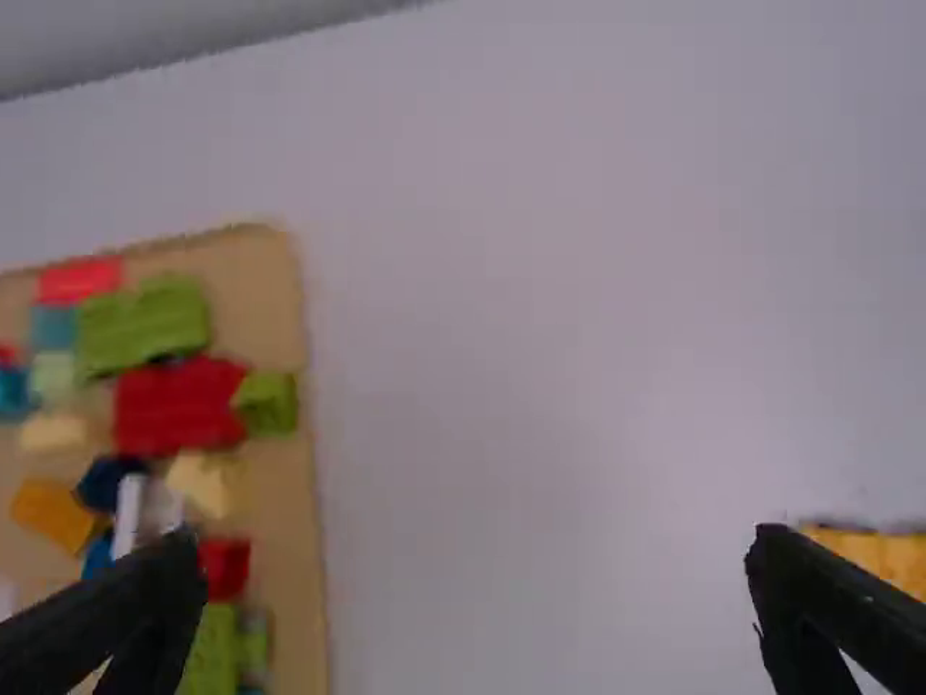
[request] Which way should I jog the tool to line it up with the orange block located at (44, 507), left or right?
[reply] left
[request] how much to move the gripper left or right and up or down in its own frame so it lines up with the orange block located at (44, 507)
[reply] left: 0.293 meters and down: 0.188 meters
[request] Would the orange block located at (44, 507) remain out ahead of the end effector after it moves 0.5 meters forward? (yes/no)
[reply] no
